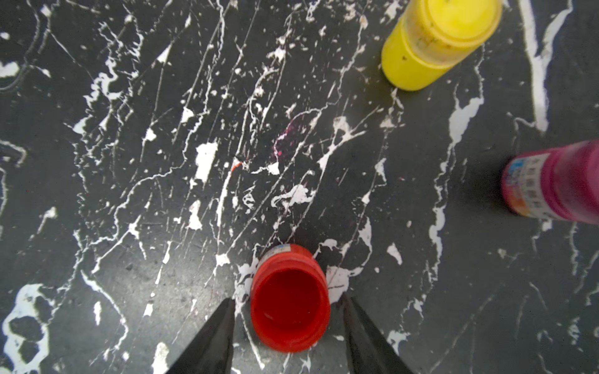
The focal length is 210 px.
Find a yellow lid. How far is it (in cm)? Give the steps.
Pixel: (465, 20)
Edge pixels: (431, 20), (498, 20)
Size in the image = 498 - 431 = 67 px
Actual size: about 2.6 cm
Depth = focal length * actual size / size in the image = 210 * 2.6 / 67 = 8.1 cm
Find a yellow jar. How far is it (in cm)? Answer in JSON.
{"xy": [441, 29], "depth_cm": 8.1}
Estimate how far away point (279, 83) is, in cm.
11.1
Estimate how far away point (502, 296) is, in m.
0.114
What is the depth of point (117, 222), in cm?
10.6
